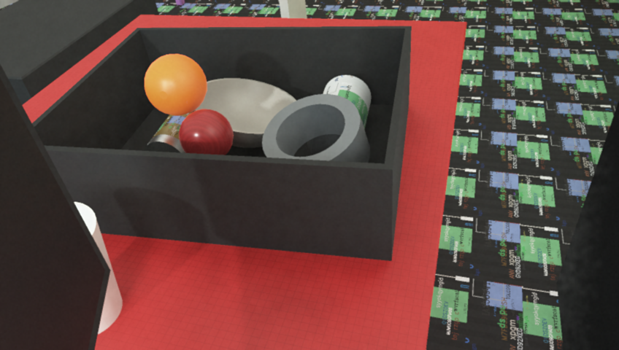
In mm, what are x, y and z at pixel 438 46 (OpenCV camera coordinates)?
(222, -222, 867)

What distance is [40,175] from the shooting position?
1.092 ft

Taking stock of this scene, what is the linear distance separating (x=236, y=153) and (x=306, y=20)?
1.459 feet

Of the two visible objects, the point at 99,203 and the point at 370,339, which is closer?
the point at 370,339

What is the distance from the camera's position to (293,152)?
0.58 meters

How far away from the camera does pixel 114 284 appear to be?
0.48 metres

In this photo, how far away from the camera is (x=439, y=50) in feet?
2.80

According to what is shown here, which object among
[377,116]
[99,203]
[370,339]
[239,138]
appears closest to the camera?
[370,339]

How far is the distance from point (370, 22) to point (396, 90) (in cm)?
48.4

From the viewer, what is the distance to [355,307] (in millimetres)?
472

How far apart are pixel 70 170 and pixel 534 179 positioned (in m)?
1.46

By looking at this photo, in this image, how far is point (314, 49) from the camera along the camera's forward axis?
70.0cm

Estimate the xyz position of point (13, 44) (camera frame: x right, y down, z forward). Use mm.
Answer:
(-826, -366, 1402)

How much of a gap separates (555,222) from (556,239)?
6.8cm

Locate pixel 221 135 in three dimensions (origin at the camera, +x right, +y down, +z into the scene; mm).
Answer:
(-98, -44, 557)

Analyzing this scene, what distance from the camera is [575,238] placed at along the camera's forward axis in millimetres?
1164

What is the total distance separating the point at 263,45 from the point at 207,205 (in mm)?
295

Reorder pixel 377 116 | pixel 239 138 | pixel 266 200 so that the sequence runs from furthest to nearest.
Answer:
1. pixel 377 116
2. pixel 239 138
3. pixel 266 200

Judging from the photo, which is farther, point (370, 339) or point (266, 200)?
point (266, 200)

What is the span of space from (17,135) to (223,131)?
0.26m

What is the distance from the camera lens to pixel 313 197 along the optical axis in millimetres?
476

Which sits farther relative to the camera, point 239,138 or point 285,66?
point 285,66

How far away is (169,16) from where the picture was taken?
1.10 metres
